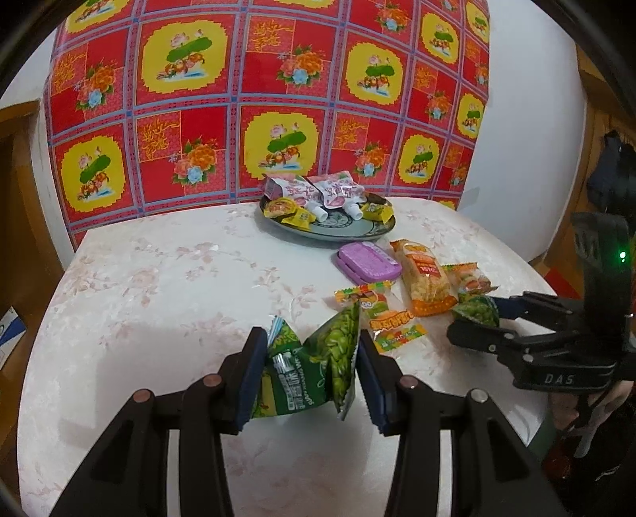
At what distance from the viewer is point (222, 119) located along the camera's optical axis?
269 millimetres

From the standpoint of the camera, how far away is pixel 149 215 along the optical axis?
0.996 ft

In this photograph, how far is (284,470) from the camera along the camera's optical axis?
9.0 centimetres

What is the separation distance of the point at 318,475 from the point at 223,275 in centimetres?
17.0

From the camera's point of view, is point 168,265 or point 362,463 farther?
point 168,265

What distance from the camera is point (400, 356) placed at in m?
0.15

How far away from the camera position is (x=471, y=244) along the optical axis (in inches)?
12.07

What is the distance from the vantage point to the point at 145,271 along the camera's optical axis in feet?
0.64

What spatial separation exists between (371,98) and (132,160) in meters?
0.38

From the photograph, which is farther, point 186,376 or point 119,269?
point 119,269

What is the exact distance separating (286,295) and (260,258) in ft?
0.18

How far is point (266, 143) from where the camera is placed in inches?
12.43

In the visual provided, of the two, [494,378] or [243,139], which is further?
[243,139]

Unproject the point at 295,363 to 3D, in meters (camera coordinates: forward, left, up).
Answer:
(0.097, 0.005, -0.039)

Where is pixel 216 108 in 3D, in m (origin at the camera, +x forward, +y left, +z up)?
(0.256, 0.123, 0.217)

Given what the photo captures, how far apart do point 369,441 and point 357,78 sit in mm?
438

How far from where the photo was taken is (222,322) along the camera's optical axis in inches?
6.42

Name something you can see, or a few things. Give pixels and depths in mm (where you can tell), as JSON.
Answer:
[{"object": "green pea snack bag", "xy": [314, 370], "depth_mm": 95}, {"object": "red patterned cloth", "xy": [238, 99], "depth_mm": 259}, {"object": "white table", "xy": [159, 298], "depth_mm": 172}, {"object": "oval plate", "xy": [357, 234]}]
